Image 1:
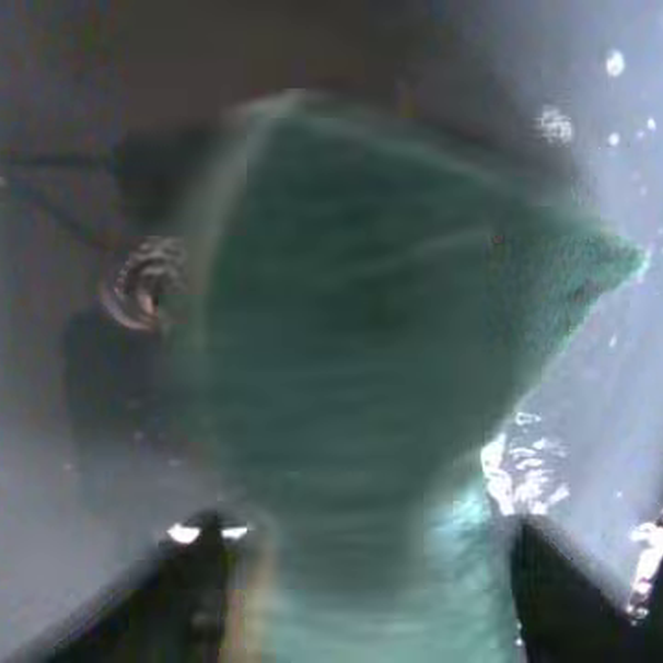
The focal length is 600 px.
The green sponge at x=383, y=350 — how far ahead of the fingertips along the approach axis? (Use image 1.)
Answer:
about 1.1 inches
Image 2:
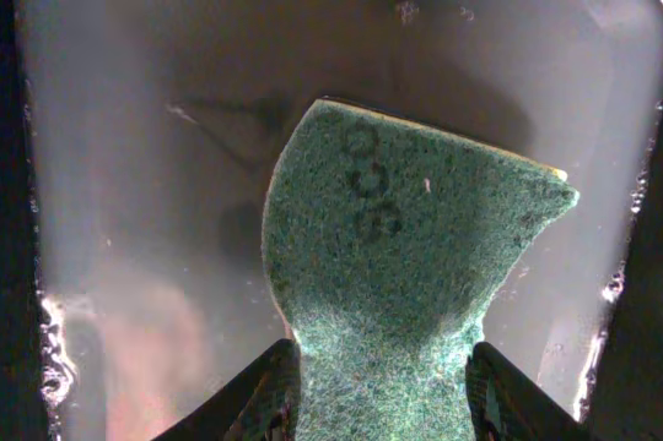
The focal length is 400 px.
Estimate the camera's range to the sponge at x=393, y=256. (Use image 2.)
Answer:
about 3.9 inches
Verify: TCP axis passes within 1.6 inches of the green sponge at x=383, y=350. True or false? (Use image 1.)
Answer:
true
